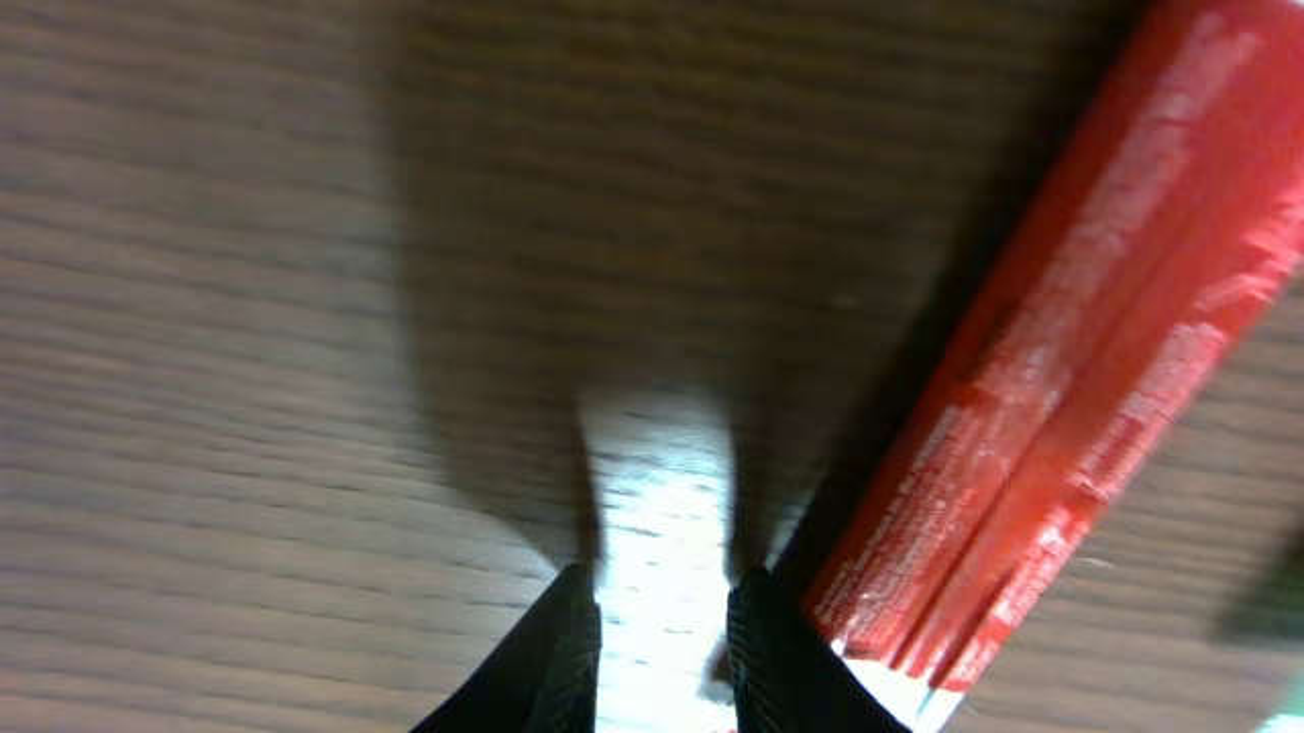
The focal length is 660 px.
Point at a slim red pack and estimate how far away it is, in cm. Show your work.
Position in the image: (1040, 387)
Endpoints: (985, 290), (1180, 408)
Apparent size = sqrt((1180 - 985)**2 + (408 - 290)**2) = 228 px
Real size ~ 2.4 cm
Distance = focal length * real size / apparent size = 660 * 2.4 / 228 = 6.9 cm
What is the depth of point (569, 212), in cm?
7.5
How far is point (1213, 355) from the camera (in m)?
0.070
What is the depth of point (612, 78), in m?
0.069
